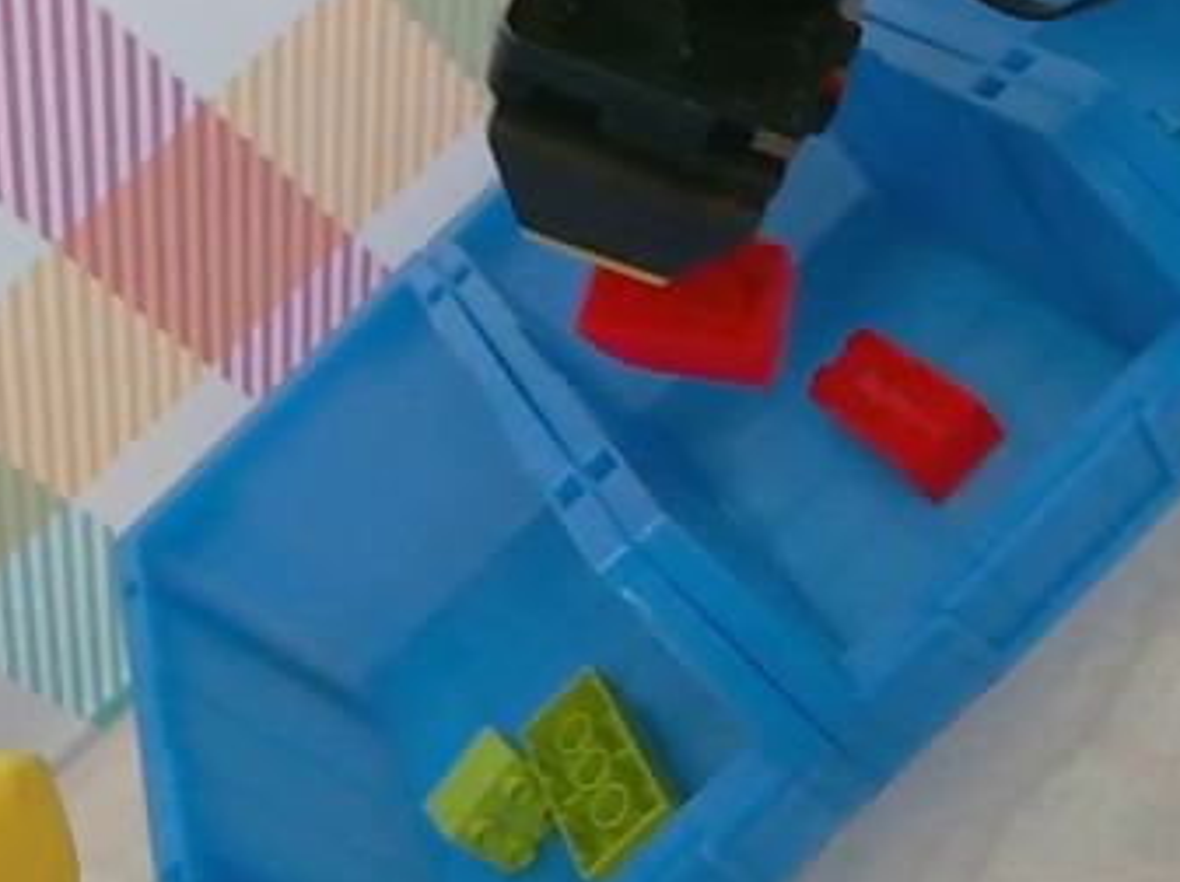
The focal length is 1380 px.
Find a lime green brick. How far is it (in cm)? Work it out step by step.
Location: (488, 806)
Edge pixels: (453, 771), (541, 840)
Size in pixels = √((541 − 453)² + (840 − 771)²) = 112 px
Physical size ≈ 3.5 cm
Depth = focal length × physical size ÷ size in pixels = 1380 × 3.5 ÷ 112 = 43.1 cm
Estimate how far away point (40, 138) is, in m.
0.554
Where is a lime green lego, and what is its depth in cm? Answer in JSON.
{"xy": [604, 789], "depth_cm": 40.0}
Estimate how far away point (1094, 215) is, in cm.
35.6
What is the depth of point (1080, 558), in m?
0.355
